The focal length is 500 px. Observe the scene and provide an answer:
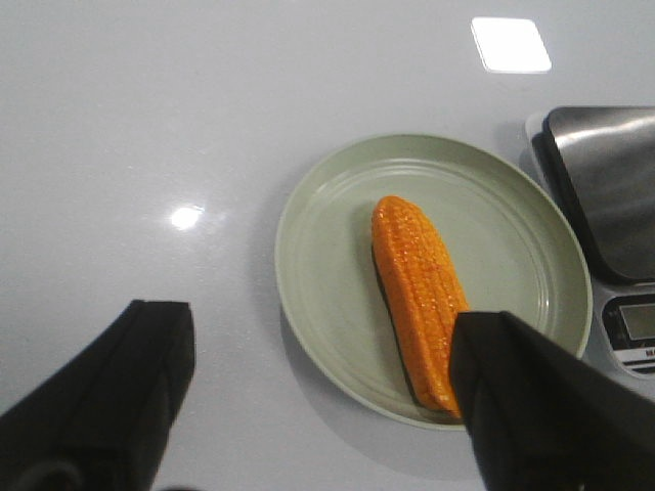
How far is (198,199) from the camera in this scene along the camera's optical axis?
33.6 cm

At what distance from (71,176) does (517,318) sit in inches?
12.37

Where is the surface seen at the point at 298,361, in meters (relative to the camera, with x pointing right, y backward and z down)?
(-0.017, -0.293, 0.081)

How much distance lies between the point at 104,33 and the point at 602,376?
0.42 m

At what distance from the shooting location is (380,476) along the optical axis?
0.886 ft

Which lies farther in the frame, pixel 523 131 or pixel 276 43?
pixel 276 43

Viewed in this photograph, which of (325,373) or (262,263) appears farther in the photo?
(262,263)

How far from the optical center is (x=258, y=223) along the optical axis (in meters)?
0.33

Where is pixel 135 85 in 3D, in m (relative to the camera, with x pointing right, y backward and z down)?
(-0.144, -0.377, -0.103)

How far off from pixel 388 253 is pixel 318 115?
14.2cm

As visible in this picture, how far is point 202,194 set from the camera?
338 mm

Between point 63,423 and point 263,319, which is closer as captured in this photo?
point 63,423

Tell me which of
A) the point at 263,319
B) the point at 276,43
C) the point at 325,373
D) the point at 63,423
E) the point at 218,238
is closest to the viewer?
the point at 63,423

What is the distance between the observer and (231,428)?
271 mm

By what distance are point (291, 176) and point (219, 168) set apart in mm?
50

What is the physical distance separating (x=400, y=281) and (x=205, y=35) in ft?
0.88

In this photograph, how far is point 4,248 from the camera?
11.92 inches

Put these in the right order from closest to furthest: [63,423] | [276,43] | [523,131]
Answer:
1. [63,423]
2. [523,131]
3. [276,43]

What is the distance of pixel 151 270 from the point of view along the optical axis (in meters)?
0.31

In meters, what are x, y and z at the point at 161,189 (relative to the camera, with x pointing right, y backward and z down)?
(-0.112, -0.336, -0.022)

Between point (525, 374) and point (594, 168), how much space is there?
0.31m

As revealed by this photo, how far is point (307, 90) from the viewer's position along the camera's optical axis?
0.40 meters

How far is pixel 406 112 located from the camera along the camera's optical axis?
0.40 m
